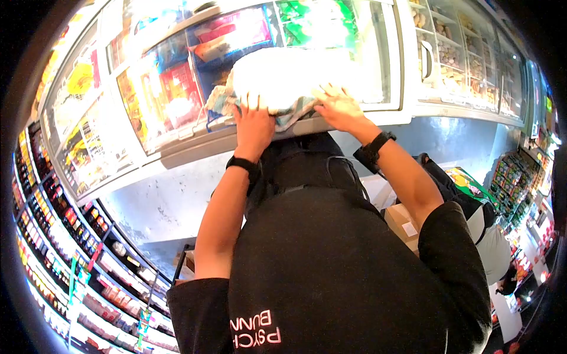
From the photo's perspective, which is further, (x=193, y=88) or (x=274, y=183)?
(x=193, y=88)

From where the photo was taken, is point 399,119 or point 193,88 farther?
point 193,88

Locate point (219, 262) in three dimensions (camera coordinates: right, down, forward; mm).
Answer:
(-104, 108, 240)

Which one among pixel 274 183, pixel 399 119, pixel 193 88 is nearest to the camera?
pixel 274 183

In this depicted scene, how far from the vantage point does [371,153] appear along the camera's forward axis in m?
0.330

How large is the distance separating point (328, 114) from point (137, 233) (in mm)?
2750

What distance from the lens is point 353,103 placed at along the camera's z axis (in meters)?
0.366

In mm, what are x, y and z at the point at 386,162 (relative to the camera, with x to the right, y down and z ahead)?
(180, -51, 302)

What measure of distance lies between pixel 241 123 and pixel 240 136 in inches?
1.25

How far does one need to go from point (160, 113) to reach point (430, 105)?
3.465 ft

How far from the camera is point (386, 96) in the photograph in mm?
431

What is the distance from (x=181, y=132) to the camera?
0.489 m

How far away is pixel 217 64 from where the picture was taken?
45.2 centimetres

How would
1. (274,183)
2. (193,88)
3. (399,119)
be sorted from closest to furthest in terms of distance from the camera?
(274,183)
(399,119)
(193,88)

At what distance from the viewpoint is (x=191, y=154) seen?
499 millimetres

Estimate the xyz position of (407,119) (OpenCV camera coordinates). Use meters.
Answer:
(0.374, -0.224, 0.459)

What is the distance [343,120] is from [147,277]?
3311mm

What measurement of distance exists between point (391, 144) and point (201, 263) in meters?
0.390

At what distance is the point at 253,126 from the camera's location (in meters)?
0.382

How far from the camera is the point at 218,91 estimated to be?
37.3 centimetres

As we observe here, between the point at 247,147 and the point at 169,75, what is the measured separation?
1.783ft

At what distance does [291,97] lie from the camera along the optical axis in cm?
40.1
